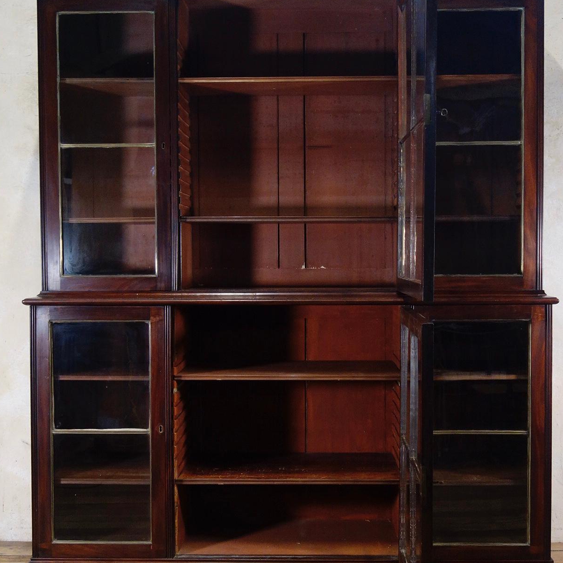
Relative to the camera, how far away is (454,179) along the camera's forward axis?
2691 millimetres

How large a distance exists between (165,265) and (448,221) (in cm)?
110

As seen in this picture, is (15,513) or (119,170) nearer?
(119,170)

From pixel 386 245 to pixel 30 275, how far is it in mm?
1601

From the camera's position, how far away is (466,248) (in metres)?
2.66

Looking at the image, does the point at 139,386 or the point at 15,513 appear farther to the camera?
the point at 15,513

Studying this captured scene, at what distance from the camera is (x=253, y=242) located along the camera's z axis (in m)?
3.08

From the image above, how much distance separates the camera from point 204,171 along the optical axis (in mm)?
3066

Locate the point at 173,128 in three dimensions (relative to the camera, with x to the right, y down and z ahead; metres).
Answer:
(-0.41, -0.58, 2.65)

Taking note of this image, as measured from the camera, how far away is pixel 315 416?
10.1 feet

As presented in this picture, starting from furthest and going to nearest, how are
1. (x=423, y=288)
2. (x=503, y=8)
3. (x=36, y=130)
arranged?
1. (x=36, y=130)
2. (x=503, y=8)
3. (x=423, y=288)

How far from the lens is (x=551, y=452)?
266cm

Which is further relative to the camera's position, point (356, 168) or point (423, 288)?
point (356, 168)

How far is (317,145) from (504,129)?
80 centimetres

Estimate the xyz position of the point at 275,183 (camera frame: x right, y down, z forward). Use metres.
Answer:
(-0.03, -0.43, 3.06)

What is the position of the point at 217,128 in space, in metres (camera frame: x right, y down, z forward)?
(-0.28, -0.67, 3.07)

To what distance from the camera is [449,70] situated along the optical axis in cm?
268

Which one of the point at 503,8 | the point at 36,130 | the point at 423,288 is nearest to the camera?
the point at 423,288

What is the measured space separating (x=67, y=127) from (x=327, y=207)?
3.69ft

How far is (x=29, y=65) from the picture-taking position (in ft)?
10.2

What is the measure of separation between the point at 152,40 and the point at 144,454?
1.59 metres

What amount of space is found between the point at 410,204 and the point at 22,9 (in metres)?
1.98

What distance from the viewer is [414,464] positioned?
2.32 meters
